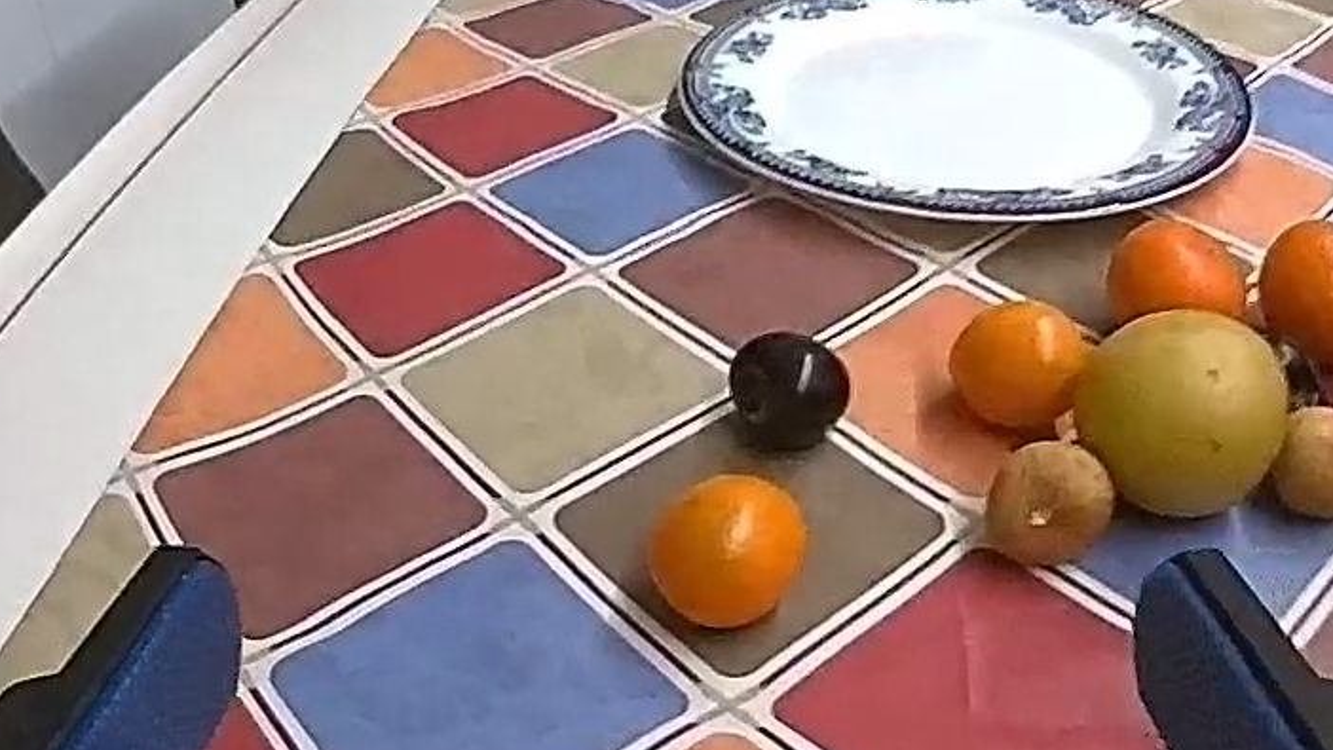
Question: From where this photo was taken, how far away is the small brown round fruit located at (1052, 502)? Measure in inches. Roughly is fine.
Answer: Roughly 9in

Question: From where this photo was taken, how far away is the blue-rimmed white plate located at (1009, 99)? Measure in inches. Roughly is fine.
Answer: Roughly 17in

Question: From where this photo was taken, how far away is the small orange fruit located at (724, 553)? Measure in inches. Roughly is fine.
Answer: Roughly 9in

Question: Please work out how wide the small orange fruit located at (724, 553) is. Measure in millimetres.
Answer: Roughly 30mm

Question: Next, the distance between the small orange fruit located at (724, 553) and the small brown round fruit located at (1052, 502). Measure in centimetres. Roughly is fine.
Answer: Roughly 7cm

